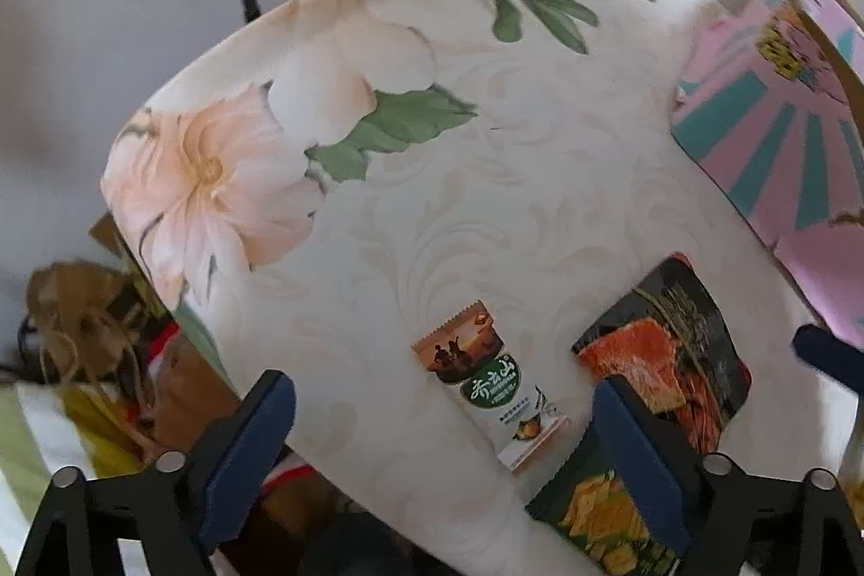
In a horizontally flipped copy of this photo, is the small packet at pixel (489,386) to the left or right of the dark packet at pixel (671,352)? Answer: right
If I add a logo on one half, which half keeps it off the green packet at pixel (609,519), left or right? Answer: left
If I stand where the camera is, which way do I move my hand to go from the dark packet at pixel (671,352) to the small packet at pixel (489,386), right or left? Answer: left
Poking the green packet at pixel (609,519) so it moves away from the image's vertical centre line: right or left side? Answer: left
